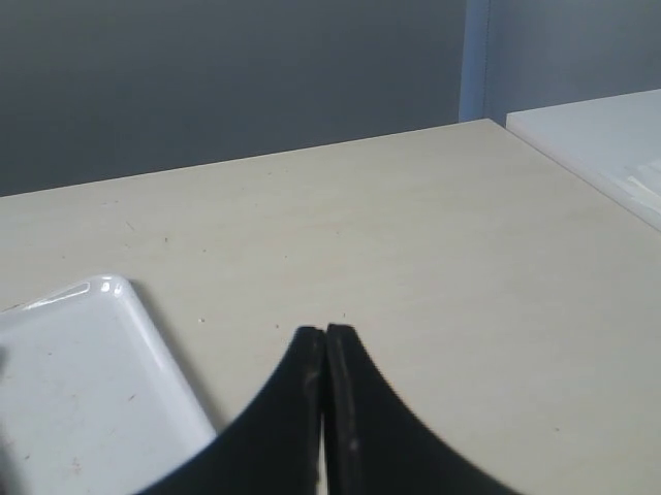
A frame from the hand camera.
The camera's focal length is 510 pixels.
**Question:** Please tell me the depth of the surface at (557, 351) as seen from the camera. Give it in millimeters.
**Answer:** The camera sees the surface at (557, 351) at a depth of 345 mm.

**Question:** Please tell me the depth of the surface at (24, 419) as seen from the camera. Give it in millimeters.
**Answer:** The camera sees the surface at (24, 419) at a depth of 333 mm.

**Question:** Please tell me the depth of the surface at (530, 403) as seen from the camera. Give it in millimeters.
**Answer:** The camera sees the surface at (530, 403) at a depth of 313 mm.

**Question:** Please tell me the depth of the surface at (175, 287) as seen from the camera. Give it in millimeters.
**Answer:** The camera sees the surface at (175, 287) at a depth of 436 mm.

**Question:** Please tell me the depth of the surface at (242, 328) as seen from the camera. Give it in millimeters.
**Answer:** The camera sees the surface at (242, 328) at a depth of 387 mm.

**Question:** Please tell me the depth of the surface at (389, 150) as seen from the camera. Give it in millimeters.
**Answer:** The camera sees the surface at (389, 150) at a depth of 623 mm.

